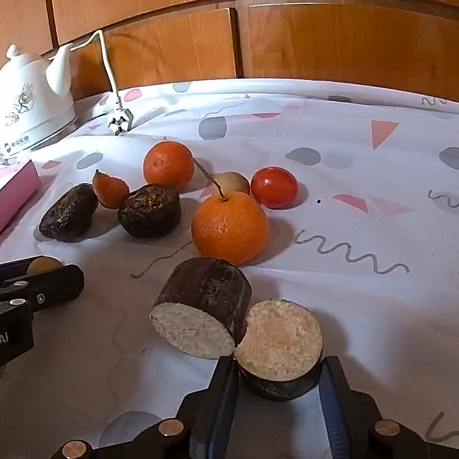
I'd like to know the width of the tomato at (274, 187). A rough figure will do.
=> Roughly 30 mm.
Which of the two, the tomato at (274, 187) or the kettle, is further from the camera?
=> The kettle is more distant.
